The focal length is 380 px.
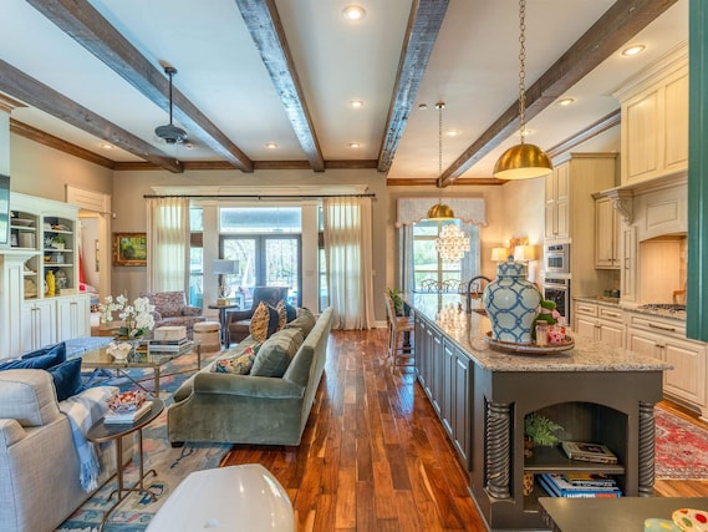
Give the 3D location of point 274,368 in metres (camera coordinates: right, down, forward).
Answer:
(-0.59, 0.75, 2.76)

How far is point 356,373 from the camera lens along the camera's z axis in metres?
4.65

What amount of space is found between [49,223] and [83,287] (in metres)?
1.79

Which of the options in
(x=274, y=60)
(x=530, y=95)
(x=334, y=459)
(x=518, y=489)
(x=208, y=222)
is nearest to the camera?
(x=518, y=489)

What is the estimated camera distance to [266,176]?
747 cm

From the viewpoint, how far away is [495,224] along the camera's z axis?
8.74 meters

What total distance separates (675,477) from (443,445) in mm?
1472

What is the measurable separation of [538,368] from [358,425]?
1.82 meters

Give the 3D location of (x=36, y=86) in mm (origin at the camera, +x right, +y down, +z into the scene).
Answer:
(-3425, -1932, 4023)

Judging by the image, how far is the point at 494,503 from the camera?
6.26 feet

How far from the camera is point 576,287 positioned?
5.12 m

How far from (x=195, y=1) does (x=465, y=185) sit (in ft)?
23.3

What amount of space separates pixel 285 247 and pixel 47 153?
13.4 ft

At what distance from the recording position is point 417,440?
9.72ft

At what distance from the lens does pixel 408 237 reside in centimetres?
863

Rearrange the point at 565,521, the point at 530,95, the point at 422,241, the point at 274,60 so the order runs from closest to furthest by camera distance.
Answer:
the point at 565,521
the point at 274,60
the point at 530,95
the point at 422,241

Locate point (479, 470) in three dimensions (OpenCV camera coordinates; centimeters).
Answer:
(69, 113, 209)

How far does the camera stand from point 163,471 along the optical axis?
8.13ft

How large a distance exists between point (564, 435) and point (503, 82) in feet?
11.5

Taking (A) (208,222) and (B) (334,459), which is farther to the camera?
(A) (208,222)

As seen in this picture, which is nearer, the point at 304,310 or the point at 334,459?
the point at 334,459

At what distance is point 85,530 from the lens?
1.94m

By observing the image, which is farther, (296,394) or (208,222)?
(208,222)
